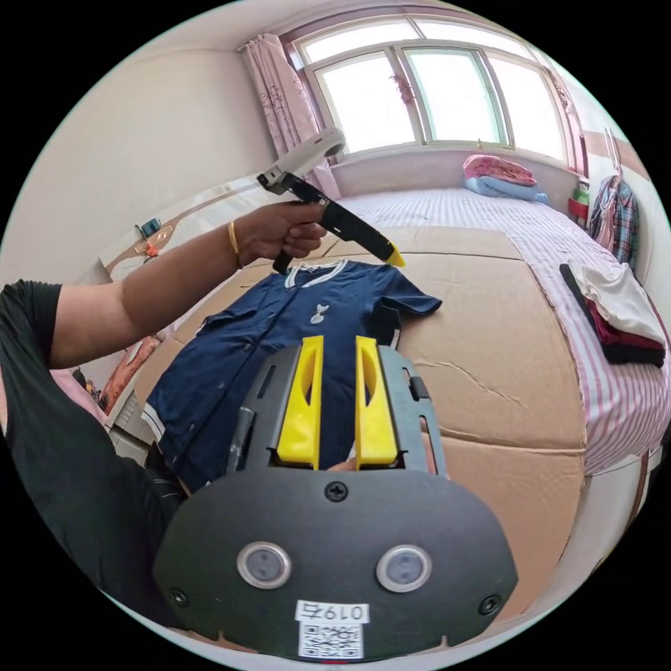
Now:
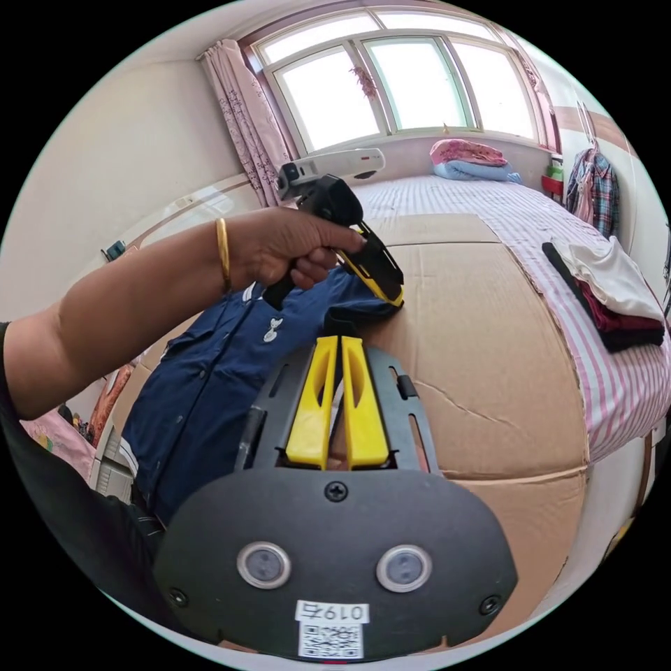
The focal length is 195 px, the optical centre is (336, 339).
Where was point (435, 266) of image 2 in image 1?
[464, 275]
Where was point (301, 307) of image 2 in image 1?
[345, 297]
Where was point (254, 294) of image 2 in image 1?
[298, 282]
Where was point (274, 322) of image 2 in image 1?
[320, 307]
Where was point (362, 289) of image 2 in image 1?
[403, 287]
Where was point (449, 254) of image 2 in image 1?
[476, 266]
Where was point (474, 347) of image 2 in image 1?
[494, 342]
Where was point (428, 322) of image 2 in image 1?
[457, 319]
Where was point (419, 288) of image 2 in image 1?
[450, 292]
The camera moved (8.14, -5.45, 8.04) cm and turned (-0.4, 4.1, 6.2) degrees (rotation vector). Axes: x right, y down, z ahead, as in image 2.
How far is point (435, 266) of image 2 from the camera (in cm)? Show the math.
Same point in image 1: (464, 275)
Lens distortion: too large to triangulate
Depth ~ 58.5 cm
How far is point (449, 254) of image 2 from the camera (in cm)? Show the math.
Same point in image 1: (476, 266)
Lens distortion: too large to triangulate
Depth ~ 61.1 cm
